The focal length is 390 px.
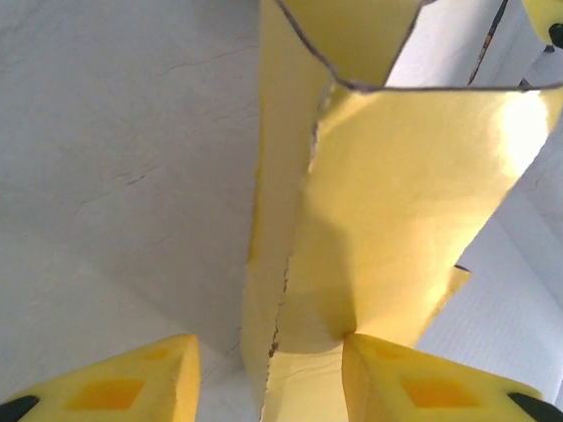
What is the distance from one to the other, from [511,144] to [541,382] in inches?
9.50

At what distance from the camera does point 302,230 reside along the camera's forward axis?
0.07 meters

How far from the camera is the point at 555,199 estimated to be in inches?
12.33

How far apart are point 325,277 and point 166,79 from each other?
143 mm

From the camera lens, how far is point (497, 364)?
0.23m

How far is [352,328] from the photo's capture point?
0.312 ft

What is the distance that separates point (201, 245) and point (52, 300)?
59 mm

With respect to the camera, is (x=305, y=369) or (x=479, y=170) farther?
(x=305, y=369)

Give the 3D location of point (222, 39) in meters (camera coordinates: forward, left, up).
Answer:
(0.205, 0.031, 0.091)

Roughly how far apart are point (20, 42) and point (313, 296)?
6.32 inches

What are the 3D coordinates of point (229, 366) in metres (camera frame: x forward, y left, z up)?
(0.156, 0.021, -0.063)

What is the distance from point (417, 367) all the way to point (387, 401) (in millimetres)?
13

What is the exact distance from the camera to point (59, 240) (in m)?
0.14

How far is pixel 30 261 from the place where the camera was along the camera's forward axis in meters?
0.13

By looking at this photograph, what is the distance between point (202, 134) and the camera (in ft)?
0.60

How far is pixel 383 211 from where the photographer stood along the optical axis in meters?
0.07

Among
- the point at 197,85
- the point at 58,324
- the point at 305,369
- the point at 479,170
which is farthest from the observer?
the point at 197,85

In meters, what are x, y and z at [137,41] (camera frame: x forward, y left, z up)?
(0.181, 0.068, 0.080)

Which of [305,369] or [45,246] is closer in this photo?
[305,369]

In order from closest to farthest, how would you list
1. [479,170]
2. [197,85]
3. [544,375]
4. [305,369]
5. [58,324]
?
[479,170] → [305,369] → [58,324] → [197,85] → [544,375]

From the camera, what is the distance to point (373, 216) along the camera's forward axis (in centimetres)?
7.0

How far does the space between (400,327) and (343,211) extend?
0.05 meters

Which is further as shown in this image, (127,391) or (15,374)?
(15,374)
